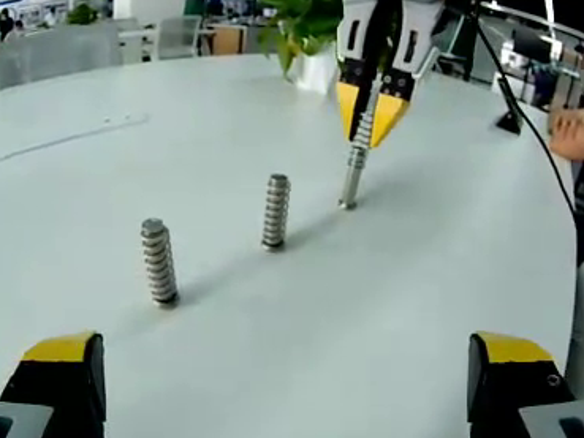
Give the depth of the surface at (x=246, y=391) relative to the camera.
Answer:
~0.153 m
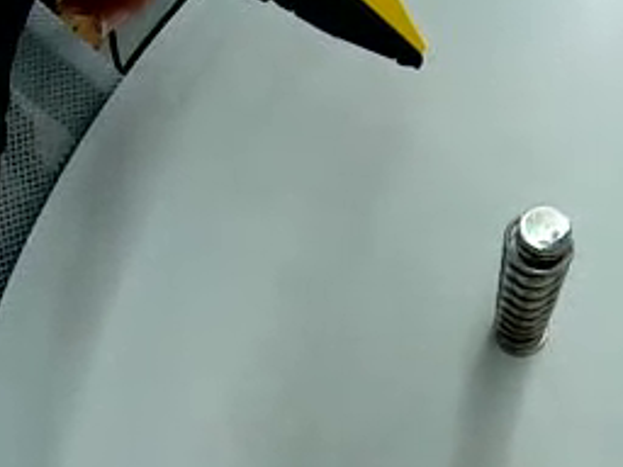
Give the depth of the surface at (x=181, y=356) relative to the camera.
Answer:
~0.176 m
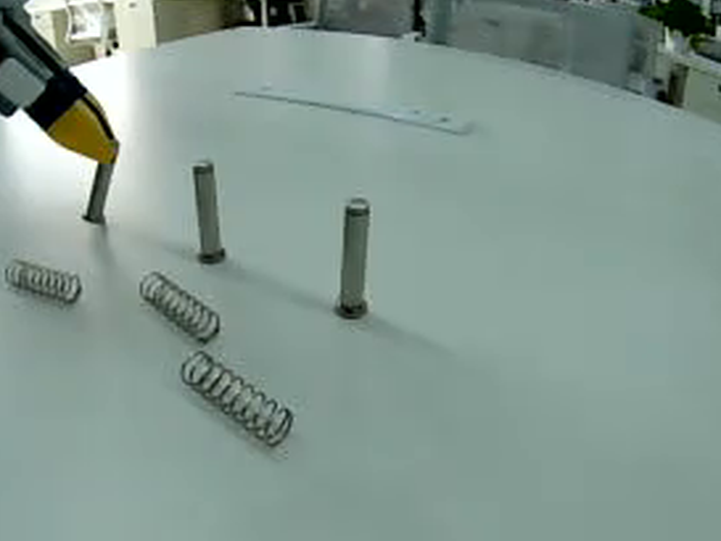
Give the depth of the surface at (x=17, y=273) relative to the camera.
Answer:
~0.278 m
